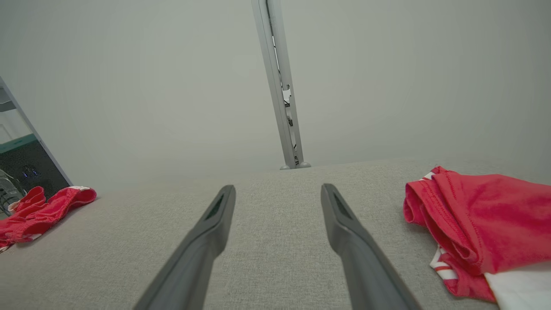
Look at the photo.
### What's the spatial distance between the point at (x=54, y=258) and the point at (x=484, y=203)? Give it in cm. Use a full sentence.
The 3D distance between the point at (x=54, y=258) and the point at (x=484, y=203) comes to 57.0 centimeters.

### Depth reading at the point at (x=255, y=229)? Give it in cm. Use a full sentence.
The distance from the camera to the point at (x=255, y=229) is 28.0 centimeters.

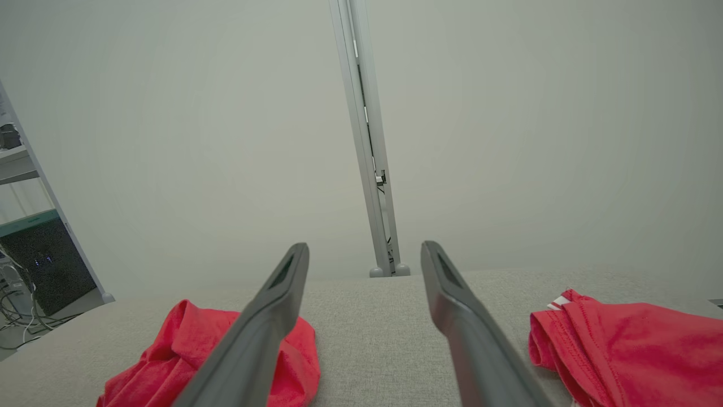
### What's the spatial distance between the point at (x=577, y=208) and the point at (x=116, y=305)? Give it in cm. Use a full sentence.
The 3D distance between the point at (x=577, y=208) and the point at (x=116, y=305) comes to 101.3 centimeters.

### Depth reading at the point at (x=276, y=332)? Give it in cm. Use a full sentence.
The distance from the camera to the point at (x=276, y=332) is 7.5 centimeters.

